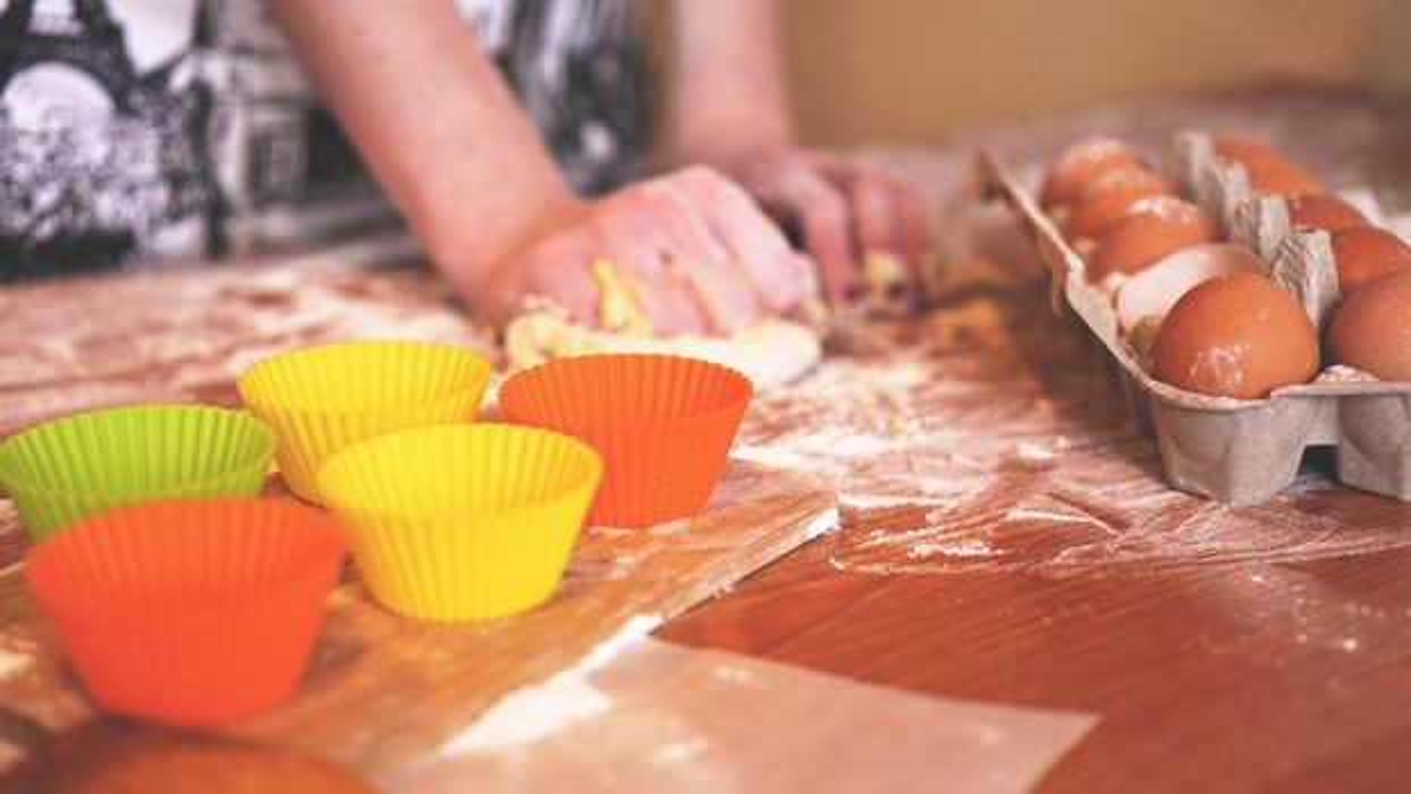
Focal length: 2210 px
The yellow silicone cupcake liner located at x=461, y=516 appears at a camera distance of 52.4 centimeters.
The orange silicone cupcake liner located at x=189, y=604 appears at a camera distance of 50.2 centimeters.
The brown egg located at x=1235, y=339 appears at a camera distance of 59.3 centimeters.
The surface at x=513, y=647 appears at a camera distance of 53.1 centimeters.
